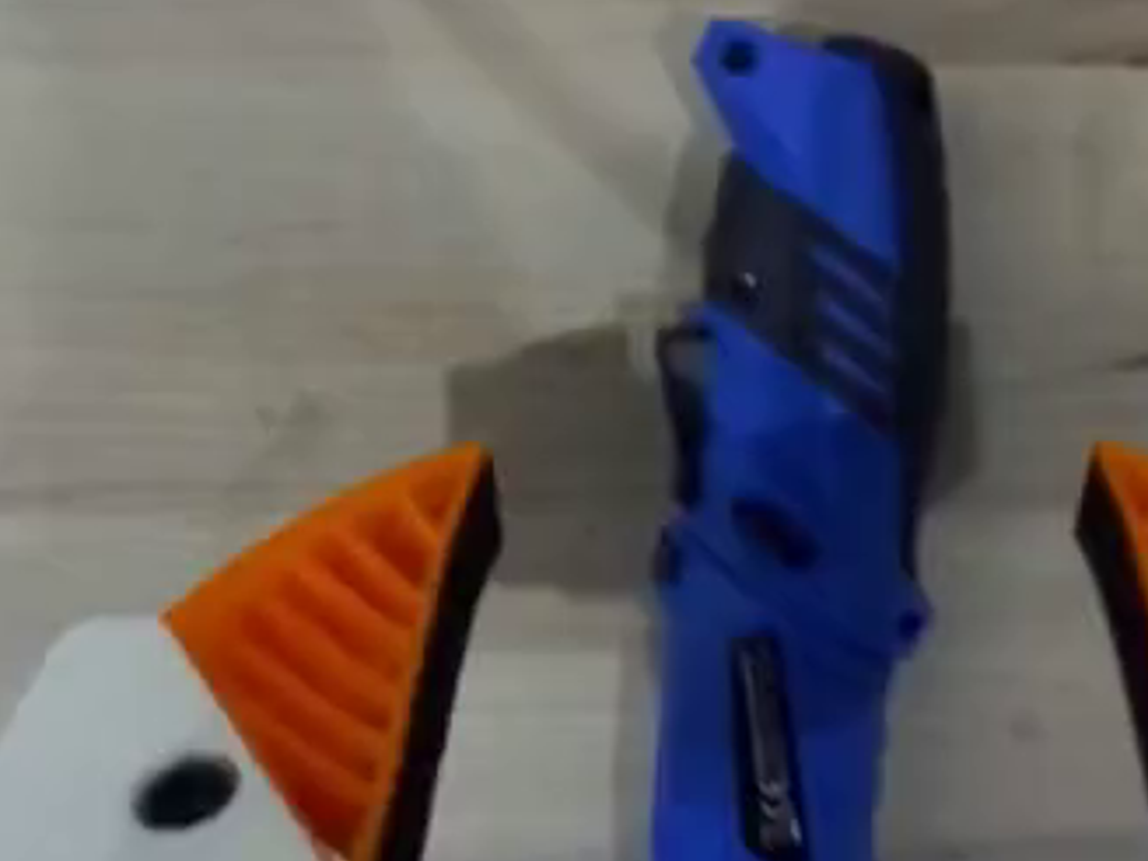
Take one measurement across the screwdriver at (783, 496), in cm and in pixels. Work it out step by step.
Actual span ~ 4.6 cm
Opposite edges: (675, 487), (919, 508)
Apparent span = sqrt((919 - 675)**2 + (508 - 487)**2) = 245 px
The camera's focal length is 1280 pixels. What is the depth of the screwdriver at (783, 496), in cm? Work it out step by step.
Distance = focal length * actual span / apparent span = 1280 * 4.6 / 245 = 24.0 cm
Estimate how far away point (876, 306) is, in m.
0.232
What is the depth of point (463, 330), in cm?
27.3
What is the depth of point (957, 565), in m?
0.291
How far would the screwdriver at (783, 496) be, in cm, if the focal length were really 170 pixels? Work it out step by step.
Distance = focal length * actual span / apparent span = 170 * 4.6 / 245 = 3.2 cm
